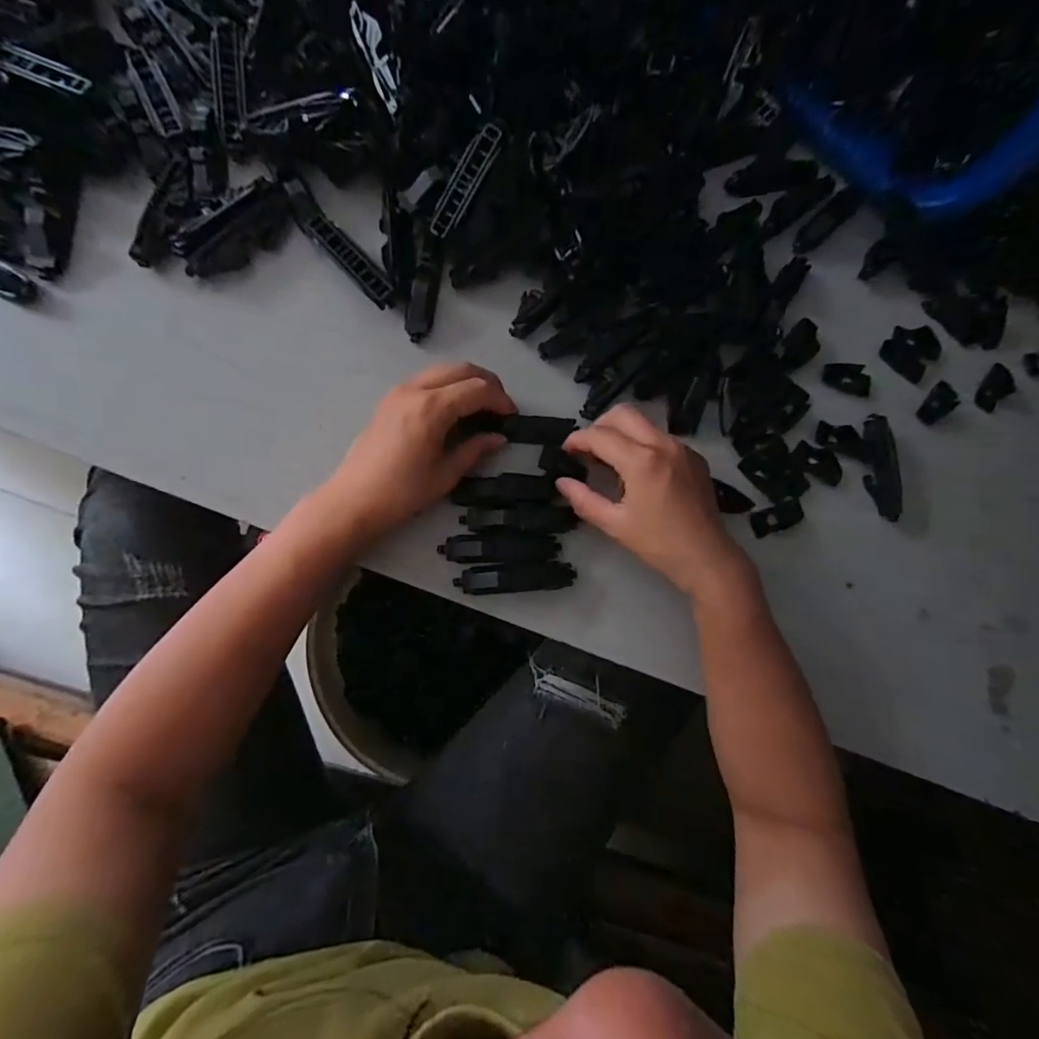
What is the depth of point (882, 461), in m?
0.39
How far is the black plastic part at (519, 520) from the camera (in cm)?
35.7
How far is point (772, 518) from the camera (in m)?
0.38
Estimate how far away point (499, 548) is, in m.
0.35
